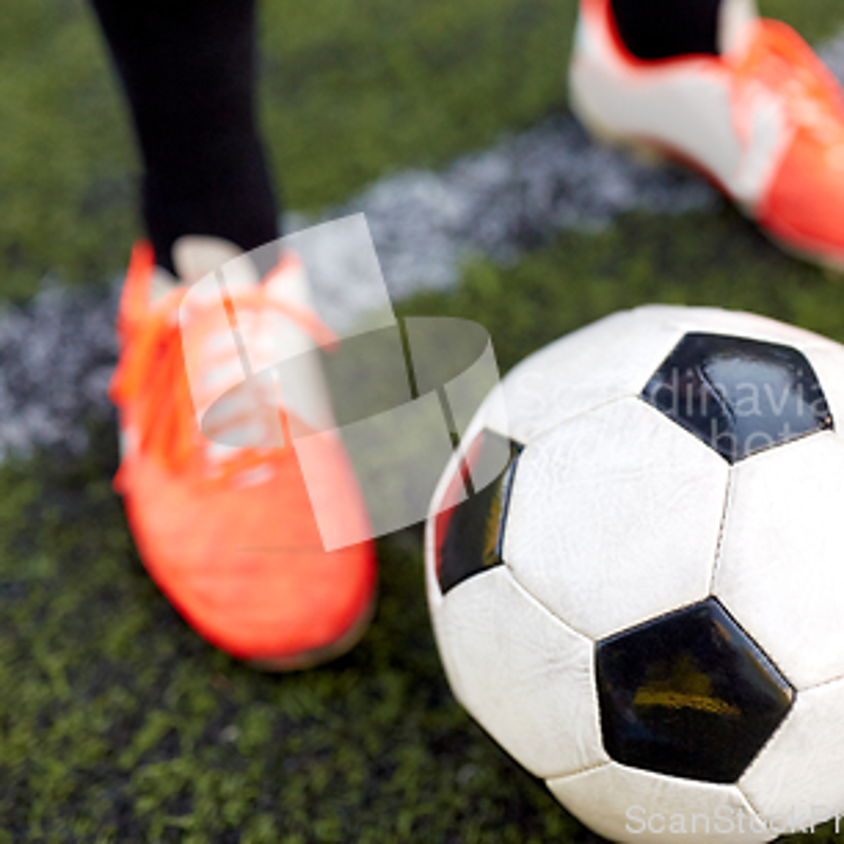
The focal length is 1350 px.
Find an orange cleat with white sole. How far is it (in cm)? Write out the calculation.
Position in the image: (238, 464)
Opposite edges: (177, 244), (293, 668)
Size in the image = sqrt((293 - 177)^2 + (668 - 244)^2) = 440 px
True size: about 21.6 cm
Distance from the camera = focal length * true size / size in the image = 1350 * 21.6 / 440 = 66.3 cm
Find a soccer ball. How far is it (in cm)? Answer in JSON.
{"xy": [701, 577], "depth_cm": 49.3}
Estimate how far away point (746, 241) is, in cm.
85.8
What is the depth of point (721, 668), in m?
0.49
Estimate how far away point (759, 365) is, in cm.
53.7
